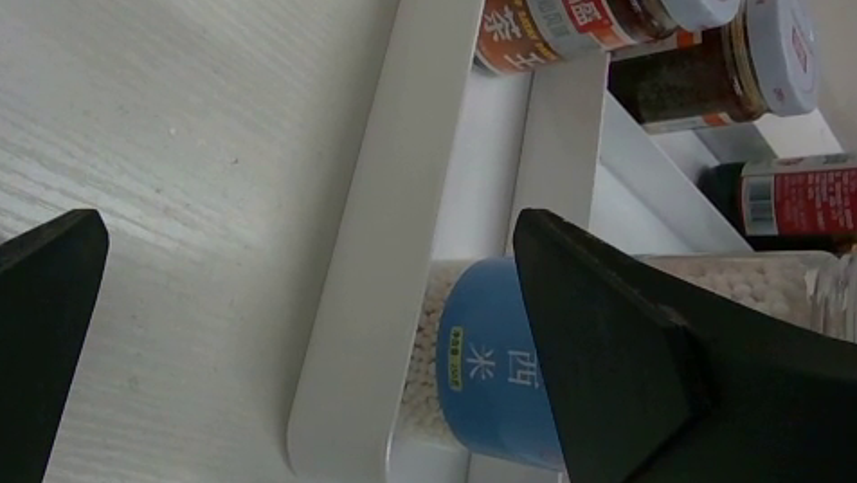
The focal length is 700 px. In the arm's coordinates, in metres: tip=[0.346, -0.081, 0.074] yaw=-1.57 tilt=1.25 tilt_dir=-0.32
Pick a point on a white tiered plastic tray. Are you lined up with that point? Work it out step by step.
White tiered plastic tray: pixel (436, 119)
Spot straight below the gripper: (157, 246)
Offset right in the image ≈ 0.075 m
Offset up in the image ≈ 0.042 m
Image right, in the arm's axes = (cos(yaw), sin(yaw)) = (cos(-1.57), sin(-1.57)) = (0.001, -1.000)
Image up, in the arm's axes = (-sin(yaw), cos(yaw)) = (1.000, 0.001)
Move = offset right * image right + offset up * image up = 0.075 * (0.001, -1.000) + 0.042 * (1.000, 0.001) = (0.042, -0.075) m
Target = tip + move = (0.346, -0.081) + (0.042, -0.075) = (0.388, -0.156) m
Distance to move = sqrt(0.042^2 + (-0.075)^2) = 0.086 m
Lined up (within 0.02 m)? 0.086 >= 0.02, so no
